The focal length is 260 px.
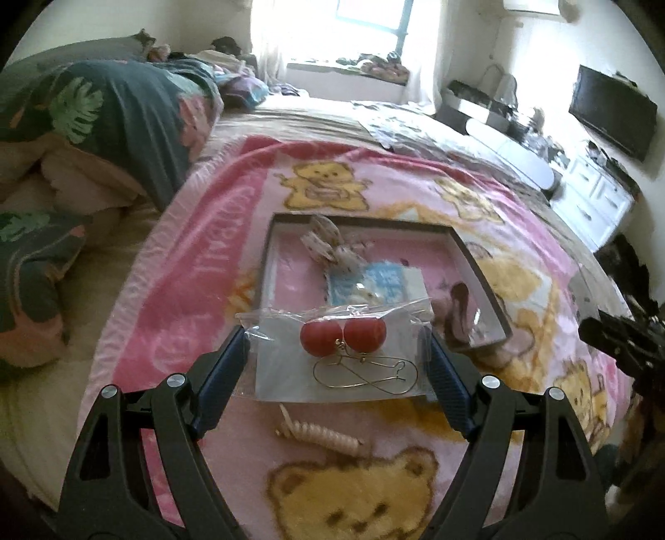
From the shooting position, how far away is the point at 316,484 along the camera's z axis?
155mm

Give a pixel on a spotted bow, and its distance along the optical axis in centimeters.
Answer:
[324,245], 32.8 centimeters

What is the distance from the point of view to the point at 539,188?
1.299 meters

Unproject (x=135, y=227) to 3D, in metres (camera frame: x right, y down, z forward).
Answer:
(-0.361, -0.068, 0.367)

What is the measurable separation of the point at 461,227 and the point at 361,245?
0.881 feet

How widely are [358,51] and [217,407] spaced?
10.414 feet

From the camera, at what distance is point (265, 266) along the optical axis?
306mm

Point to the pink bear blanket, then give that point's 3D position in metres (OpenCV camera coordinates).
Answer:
(200, 258), at (-0.184, -0.010, 0.325)

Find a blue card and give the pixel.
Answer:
[374,283]

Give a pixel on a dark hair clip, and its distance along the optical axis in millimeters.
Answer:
[459, 308], 310 millimeters

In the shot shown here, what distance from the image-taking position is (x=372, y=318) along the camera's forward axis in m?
0.101

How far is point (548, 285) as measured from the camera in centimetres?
39.4

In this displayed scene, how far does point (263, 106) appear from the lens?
1059mm

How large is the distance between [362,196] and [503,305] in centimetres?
33.4

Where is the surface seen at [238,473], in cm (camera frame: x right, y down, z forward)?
(-7.8, 17.6, 15.2)

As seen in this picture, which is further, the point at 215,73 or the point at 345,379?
the point at 215,73

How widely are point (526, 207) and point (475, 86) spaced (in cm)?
261.4

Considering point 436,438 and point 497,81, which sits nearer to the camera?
point 436,438

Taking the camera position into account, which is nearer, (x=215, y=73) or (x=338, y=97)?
(x=215, y=73)

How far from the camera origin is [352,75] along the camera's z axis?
2151mm

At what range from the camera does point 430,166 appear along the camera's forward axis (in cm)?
67.4
